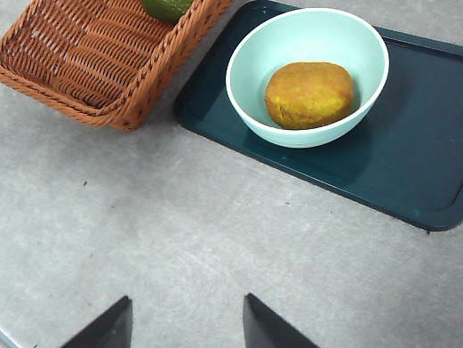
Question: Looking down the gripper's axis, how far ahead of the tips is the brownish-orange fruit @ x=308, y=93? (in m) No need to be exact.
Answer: 0.22 meters from the fingertips.

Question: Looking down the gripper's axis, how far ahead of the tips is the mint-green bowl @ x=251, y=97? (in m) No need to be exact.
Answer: 0.26 meters from the fingertips.

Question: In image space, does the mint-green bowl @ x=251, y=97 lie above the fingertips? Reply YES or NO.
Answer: YES.

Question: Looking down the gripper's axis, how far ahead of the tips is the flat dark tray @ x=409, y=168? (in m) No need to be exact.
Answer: 0.20 meters from the fingertips.

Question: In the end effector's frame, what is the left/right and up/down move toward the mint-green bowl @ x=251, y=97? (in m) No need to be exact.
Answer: Shift 0.06 meters right and 0.04 meters up.

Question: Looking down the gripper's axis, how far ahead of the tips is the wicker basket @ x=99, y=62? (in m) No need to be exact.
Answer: 0.38 meters from the fingertips.

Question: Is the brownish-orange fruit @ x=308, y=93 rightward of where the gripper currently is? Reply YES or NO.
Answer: YES

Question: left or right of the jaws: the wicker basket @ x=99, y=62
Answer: Left.

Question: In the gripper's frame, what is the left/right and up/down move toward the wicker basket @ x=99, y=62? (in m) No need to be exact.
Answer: You'd move 0.10 meters left and 0.07 meters up.

